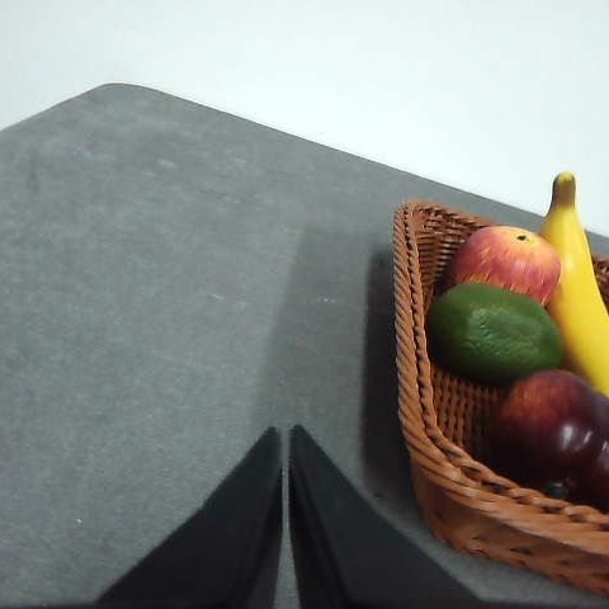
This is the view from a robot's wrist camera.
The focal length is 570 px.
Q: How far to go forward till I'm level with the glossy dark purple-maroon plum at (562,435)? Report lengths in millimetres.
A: 113
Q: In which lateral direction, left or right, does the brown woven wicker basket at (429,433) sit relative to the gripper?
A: right
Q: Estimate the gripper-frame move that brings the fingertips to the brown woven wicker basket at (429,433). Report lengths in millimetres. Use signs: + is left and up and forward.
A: -54, -54, 87
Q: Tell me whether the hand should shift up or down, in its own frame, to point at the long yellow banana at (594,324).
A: down
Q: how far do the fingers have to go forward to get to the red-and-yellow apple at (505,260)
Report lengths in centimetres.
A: 25.3
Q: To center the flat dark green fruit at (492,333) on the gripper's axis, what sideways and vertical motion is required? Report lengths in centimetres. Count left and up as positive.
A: -11.6, -5.8
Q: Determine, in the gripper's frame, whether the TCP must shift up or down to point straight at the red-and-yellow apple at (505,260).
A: down
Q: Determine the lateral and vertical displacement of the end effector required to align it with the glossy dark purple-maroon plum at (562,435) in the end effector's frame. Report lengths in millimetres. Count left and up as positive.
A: -120, -72
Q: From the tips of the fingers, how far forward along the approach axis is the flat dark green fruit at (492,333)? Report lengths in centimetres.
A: 19.5
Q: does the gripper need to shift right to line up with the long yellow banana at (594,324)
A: yes
